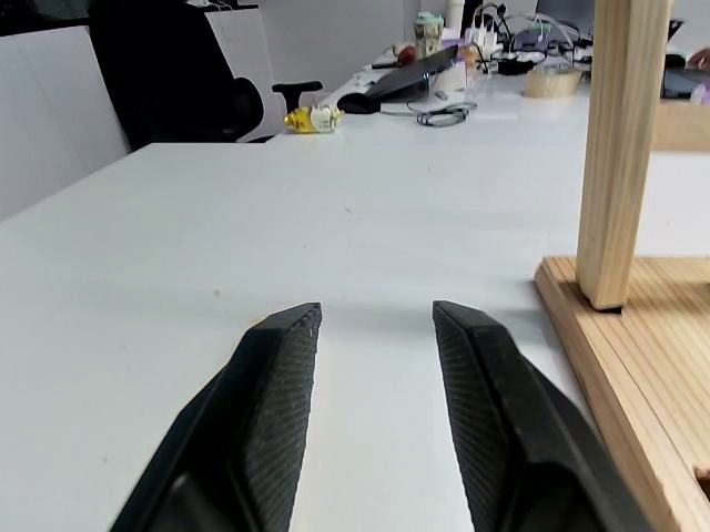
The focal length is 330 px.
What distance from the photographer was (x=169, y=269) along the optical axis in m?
0.33

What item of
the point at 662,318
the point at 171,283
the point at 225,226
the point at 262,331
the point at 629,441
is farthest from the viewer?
the point at 225,226

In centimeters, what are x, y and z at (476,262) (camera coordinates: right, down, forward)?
(10.1, -2.4, 31.0)

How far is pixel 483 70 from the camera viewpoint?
1.04 meters

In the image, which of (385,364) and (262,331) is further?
(385,364)

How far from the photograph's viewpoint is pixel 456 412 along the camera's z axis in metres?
0.08

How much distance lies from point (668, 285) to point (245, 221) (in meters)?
0.40

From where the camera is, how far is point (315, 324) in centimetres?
9.4

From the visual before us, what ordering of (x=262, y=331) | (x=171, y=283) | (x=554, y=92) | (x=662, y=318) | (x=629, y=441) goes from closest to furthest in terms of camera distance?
(x=262, y=331)
(x=629, y=441)
(x=662, y=318)
(x=171, y=283)
(x=554, y=92)

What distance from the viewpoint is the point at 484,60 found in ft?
3.57

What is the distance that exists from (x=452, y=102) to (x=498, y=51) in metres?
0.65

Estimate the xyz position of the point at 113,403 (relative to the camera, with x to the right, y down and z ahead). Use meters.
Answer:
(-0.162, 0.074, 0.215)

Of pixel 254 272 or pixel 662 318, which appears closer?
pixel 662 318

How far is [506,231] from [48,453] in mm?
393

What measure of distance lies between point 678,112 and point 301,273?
273mm

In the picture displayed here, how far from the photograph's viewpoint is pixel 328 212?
0.40 m

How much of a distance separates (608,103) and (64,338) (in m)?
0.39

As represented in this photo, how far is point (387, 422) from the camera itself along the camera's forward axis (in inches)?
7.51

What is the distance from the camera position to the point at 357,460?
17.5 centimetres

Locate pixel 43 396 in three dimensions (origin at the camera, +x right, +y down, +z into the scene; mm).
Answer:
(-216, 72, 223)

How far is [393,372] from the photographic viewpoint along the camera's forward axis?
0.22m

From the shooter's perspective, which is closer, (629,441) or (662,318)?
(629,441)

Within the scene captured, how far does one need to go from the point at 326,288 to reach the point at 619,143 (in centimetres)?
21.7
